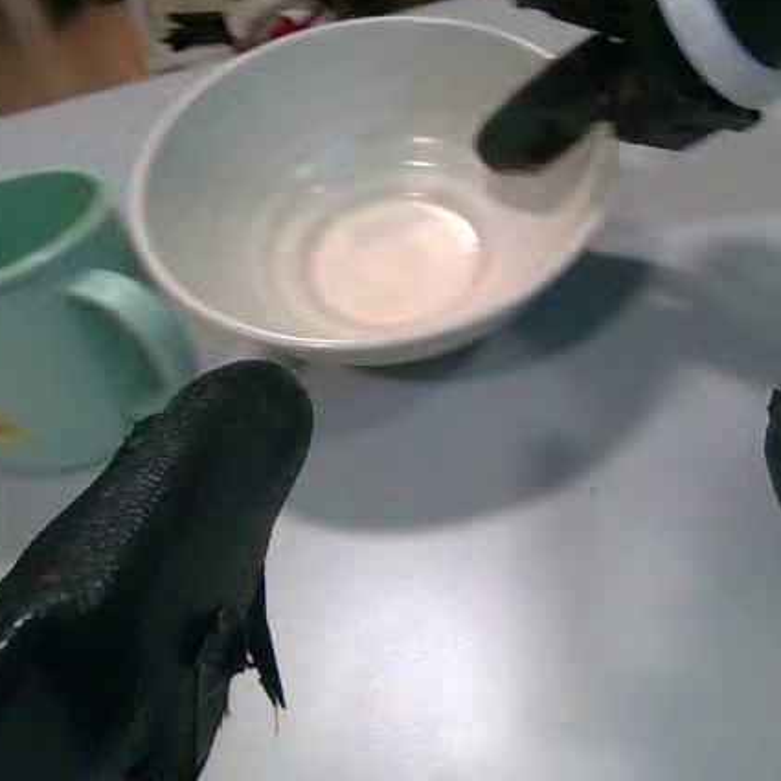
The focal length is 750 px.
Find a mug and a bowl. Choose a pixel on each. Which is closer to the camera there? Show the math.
Mug: pixel (21, 304), depth ≈ 21.9 cm
Bowl: pixel (318, 210), depth ≈ 32.4 cm
Comparison: 21.9 < 32.4
Answer: mug
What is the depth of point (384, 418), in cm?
27.0
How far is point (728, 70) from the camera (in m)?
0.211
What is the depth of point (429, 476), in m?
0.251
